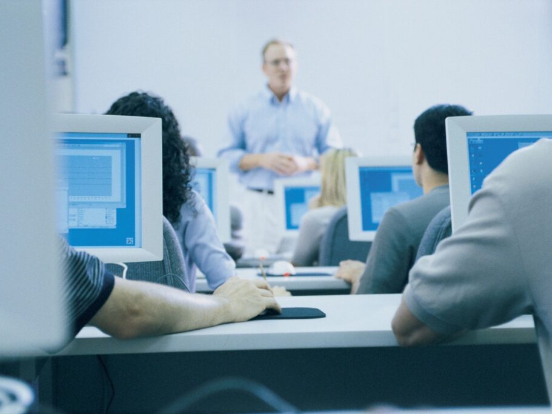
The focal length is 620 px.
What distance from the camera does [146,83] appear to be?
5993 mm

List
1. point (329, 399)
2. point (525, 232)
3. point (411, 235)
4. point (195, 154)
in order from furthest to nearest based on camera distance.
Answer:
point (195, 154), point (411, 235), point (329, 399), point (525, 232)

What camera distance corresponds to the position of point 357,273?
2.38 m

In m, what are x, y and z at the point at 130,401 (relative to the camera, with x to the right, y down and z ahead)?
(-0.35, 0.47, 1.50)

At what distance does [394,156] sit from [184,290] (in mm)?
1437

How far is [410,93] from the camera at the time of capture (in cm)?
592

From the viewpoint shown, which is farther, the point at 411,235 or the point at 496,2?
the point at 496,2

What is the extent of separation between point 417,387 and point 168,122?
3.48ft

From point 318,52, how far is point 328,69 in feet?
0.63

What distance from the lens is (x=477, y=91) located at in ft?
19.0

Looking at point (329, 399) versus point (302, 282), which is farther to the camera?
point (302, 282)

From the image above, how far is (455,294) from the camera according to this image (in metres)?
0.91

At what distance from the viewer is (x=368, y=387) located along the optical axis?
1472 millimetres

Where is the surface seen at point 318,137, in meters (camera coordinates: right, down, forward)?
(0.36, -0.59, 5.31)

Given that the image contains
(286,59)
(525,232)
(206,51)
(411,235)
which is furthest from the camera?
(206,51)

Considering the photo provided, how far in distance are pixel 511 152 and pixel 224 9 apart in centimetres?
496

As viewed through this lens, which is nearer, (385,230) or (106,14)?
(385,230)

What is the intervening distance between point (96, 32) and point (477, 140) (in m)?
5.26

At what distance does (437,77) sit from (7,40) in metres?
5.82

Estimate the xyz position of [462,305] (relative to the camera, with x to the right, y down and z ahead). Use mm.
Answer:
(272, 144, 912)

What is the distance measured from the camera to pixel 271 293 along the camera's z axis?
4.31ft

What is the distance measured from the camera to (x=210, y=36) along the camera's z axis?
237 inches

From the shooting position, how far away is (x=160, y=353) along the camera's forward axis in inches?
59.4
